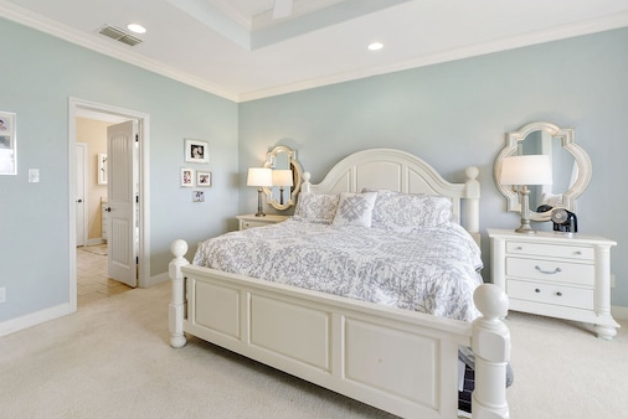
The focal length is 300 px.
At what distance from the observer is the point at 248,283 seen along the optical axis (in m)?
1.97

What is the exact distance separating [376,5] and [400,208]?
6.09ft

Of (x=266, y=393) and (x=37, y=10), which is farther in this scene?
(x=37, y=10)

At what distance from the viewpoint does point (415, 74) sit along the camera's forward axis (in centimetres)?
361

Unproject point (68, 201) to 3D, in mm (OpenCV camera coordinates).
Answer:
(-2400, -82, 2715)

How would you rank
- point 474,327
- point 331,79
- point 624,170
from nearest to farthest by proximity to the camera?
point 474,327, point 624,170, point 331,79

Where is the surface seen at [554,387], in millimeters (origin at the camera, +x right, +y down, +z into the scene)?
(1413, 1050, 2040)

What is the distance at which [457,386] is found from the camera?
4.85ft

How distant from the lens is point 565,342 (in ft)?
8.53

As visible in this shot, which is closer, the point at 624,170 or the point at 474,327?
the point at 474,327

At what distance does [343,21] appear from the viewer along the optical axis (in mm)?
2694

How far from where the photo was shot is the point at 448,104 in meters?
3.49

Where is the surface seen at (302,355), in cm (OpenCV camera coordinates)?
(-9, 85, 184)

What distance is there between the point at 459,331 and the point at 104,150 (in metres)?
7.05

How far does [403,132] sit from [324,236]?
75.8 inches

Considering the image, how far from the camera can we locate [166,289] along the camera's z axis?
11.5ft

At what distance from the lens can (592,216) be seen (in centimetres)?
306

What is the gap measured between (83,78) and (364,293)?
329 centimetres

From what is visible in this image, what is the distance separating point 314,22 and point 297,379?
119 inches

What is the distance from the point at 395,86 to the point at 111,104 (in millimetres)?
3280

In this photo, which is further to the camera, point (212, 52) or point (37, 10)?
point (212, 52)

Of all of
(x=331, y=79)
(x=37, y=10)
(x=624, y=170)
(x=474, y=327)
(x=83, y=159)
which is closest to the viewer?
(x=474, y=327)

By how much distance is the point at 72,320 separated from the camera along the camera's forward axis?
2.65 meters
